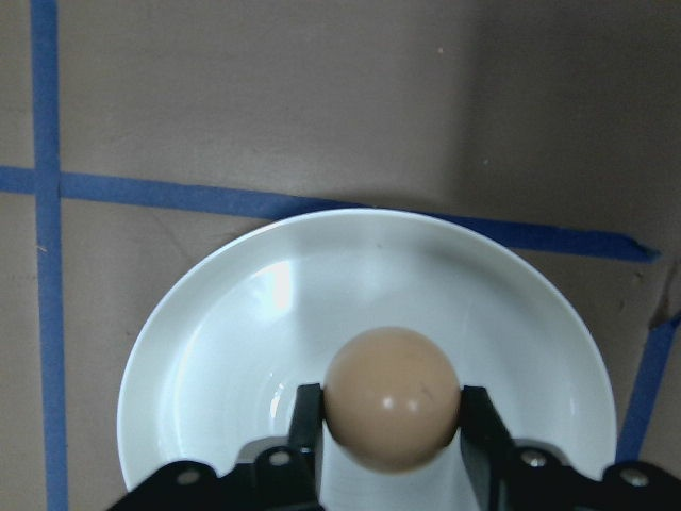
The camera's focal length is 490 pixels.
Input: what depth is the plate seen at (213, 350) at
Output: About 0.193 m
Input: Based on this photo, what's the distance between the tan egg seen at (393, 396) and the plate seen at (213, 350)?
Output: About 0.090 m
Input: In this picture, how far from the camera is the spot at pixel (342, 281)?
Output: About 0.184 m
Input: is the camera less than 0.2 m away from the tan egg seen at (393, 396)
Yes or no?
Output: Yes
